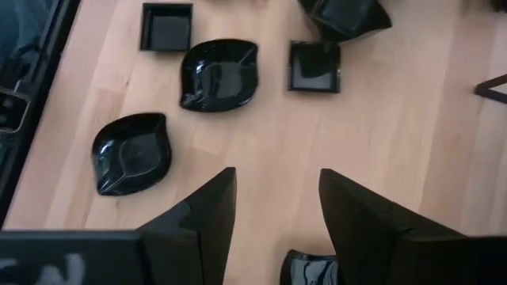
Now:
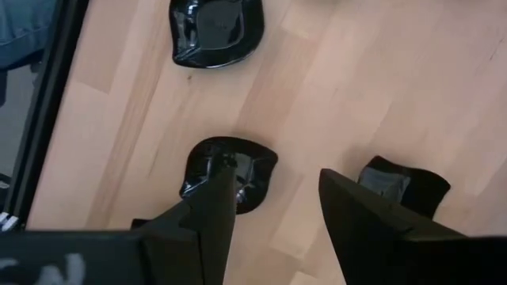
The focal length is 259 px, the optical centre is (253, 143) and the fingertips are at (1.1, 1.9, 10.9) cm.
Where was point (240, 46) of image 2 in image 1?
[159, 168]
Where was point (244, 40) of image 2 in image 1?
[161, 163]
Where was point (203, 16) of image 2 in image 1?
[123, 150]
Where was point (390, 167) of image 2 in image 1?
[313, 256]
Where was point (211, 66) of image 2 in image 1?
[131, 192]
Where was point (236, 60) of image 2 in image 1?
[152, 184]
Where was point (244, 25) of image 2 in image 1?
[159, 151]
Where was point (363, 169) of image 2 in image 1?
[285, 261]
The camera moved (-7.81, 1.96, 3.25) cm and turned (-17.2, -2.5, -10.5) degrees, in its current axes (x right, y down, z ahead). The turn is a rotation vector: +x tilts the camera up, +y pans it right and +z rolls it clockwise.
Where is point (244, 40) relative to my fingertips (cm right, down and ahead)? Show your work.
Match in image 1: (161, 163)
Lens distortion: small
Corrected for the turn = (161, 163) rotated by (17.2, 2.5, 10.5) degrees = (176, 68)
Parallax in x = 176 - 244 = -68 px
Pixels from centre = 176 - 253 = -77 px
Depth = (focal length × move right - pixels from centre × move ahead) / parallax = (259 × (-7.81) - (-77) × 3.25) / (-68) = (-2022.79 - (-250.25)) / (-68) = -1772.54 / (-68) = 26.1 cm
Right of the camera = (x - centre x) × depth / focal length = (244 - 253) × 26.1 / 259 = -0.9 cm
Down from the camera = (y - centre y) × depth / focal length = (40 - 143) × 26.1 / 259 = -10.4 cm
From the fingertips = (right, down, depth) - fingertips = (-0.9, -10.4, 26.1) - (1.1, 1.9, 10.9) = (-2.0, -12.3, 15.2) cm
Between the fingers? no
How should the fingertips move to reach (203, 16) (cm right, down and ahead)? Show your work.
Match in image 1: (123, 150)
Lens distortion: small
Corrected for the turn = (123, 150) rotated by (17.2, 2.5, 10.5) degrees = (139, 47)
Parallax in x = 139 - 203 = -64 px
Pixels from centre = 139 - 253 = -114 px
Depth = (focal length × move right - pixels from centre × move ahead) / parallax = (259 × (-7.81) - (-114) × 3.25) / (-64) = (-2022.79 - (-370.5)) / (-64) = -1652.29 / (-64) = 25.8 cm
Right of the camera ≈ -5.0 cm
Down from the camera ≈ -12.8 cm
From the fingertips = (right, down, depth) - fingertips = (-5.0, -12.8, 25.8) - (1.1, 1.9, 10.9) = (-6.1, -14.7, 14.9) cm
Between the fingers? no
